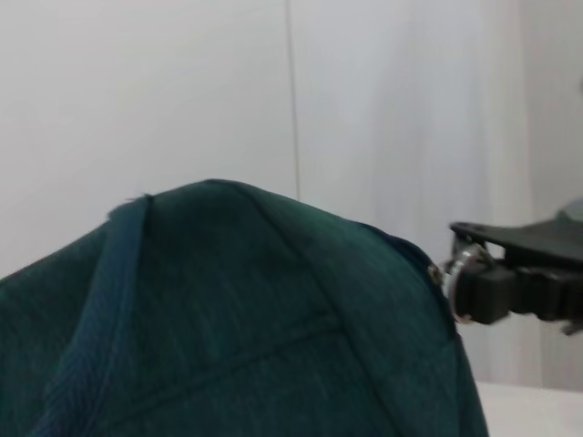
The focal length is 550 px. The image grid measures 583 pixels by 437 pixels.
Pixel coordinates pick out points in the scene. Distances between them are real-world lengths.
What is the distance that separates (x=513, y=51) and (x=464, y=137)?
1.530 ft

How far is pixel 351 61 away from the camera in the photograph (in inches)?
31.39

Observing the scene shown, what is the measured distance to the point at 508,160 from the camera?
1368 mm

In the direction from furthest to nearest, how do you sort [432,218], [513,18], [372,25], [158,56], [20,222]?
[513,18] → [432,218] → [372,25] → [158,56] → [20,222]

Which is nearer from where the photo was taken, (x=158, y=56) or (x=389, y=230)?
(x=158, y=56)

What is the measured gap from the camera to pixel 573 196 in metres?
1.49

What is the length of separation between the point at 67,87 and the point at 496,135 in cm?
108.8

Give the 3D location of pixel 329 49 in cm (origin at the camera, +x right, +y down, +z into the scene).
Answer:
(5.9, -23.3, 75.6)

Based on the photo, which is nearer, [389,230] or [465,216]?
[389,230]

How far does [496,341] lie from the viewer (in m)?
1.24

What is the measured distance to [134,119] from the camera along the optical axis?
0.50 metres

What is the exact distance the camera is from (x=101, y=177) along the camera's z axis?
1.542 ft

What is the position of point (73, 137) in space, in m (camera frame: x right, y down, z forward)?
(-0.171, -0.067, 0.451)

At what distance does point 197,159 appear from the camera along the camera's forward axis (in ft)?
1.82

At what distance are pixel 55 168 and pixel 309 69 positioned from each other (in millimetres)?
382

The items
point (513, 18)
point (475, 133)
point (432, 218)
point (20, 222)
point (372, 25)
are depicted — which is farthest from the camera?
point (513, 18)

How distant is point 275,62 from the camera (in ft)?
2.17

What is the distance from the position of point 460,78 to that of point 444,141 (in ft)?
0.55

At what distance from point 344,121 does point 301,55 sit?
0.12 metres

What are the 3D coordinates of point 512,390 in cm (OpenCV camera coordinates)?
(31.3, 23.4, 77.5)

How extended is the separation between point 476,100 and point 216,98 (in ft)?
2.62

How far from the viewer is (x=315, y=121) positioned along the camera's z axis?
2.370 feet

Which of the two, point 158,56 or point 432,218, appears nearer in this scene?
point 158,56
